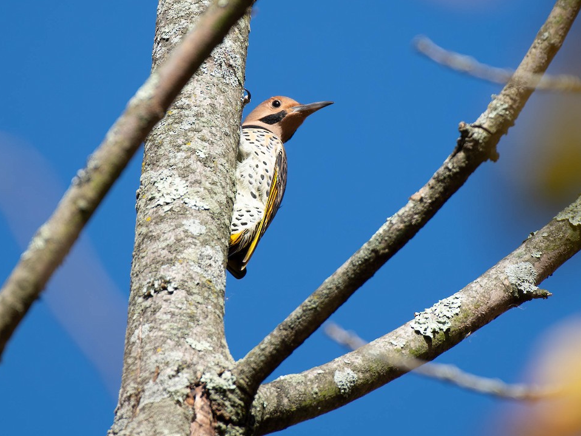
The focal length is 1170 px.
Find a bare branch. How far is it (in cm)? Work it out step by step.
Location: (440, 370)
Edges: (324, 331), (552, 395)
Size in pixels = √((552 − 324)² + (395 − 331)²) = 237 px
Physical size ≈ 22.0 cm
Distance = focal length × physical size / size in pixels = 1170 × 22.0 / 237 = 108.6 cm
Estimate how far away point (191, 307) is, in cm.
127.0
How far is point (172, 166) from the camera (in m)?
1.39
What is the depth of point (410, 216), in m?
1.13
